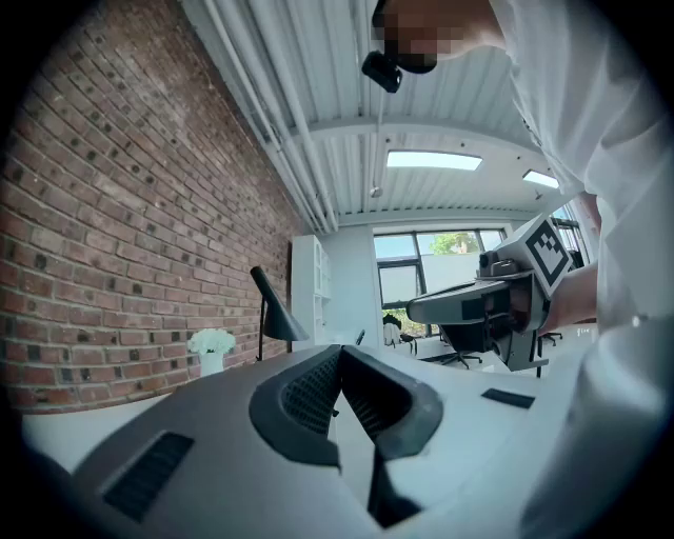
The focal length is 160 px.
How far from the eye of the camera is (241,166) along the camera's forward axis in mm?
951

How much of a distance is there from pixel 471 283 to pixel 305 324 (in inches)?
59.33

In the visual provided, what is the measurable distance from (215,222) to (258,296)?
0.620 meters

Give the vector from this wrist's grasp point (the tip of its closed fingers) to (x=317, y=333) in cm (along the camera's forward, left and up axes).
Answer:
(140.1, 22.3, -60.5)

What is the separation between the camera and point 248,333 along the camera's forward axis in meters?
0.953

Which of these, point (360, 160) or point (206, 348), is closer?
point (206, 348)

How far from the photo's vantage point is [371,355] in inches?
3.60

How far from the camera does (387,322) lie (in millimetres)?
2769

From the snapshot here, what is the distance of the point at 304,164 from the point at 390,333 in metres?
2.873

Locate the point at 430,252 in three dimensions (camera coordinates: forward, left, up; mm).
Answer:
(3125, -1946, 326)

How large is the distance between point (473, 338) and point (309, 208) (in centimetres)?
237.0

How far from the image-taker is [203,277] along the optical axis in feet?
2.173

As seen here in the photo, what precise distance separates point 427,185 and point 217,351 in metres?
3.173

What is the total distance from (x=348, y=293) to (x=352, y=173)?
1.924 metres

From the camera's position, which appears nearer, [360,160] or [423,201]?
[360,160]

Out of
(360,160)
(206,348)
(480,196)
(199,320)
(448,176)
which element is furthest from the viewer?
(480,196)

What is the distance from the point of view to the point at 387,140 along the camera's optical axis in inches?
61.51

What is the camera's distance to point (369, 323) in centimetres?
254.7

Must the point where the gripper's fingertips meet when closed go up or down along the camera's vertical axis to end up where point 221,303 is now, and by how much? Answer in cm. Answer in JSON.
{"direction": "down", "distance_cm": 15.2}

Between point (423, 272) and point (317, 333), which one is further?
point (423, 272)

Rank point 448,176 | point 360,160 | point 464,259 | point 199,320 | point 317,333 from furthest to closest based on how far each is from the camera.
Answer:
point 464,259
point 448,176
point 360,160
point 317,333
point 199,320

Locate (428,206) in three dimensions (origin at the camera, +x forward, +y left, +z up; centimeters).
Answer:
(291.2, -182.8, 124.7)

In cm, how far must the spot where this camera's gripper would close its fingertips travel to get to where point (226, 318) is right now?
97.7

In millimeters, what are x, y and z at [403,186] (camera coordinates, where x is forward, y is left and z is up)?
(2407, -1089, 1359)

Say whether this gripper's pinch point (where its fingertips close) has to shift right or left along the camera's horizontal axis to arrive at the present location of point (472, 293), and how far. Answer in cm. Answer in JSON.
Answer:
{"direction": "right", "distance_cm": 11.9}

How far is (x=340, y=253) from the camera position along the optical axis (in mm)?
2940

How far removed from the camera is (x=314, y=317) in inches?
58.92
